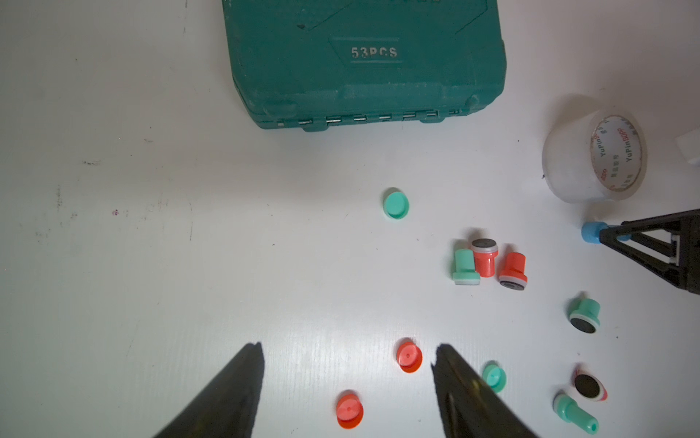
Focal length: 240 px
the teal cap at (x=396, y=205) span across: 28mm
estimated 3D distance, the green case at (x=363, y=64) to the teal cap at (x=396, y=205): 125mm
camera-nearest of the green case and the teal cap at (x=396, y=205): the green case
the red cap at (x=409, y=356) depth from viewpoint: 255mm
